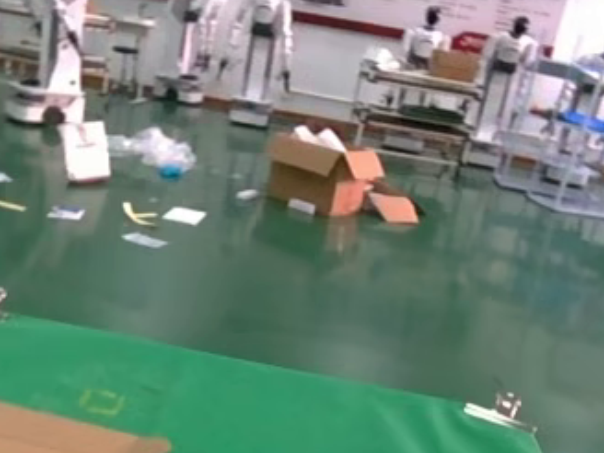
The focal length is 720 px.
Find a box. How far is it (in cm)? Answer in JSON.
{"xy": [323, 177], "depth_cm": 436.5}
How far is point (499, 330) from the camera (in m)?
3.322
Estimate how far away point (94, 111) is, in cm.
635.1
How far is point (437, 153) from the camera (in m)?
6.796
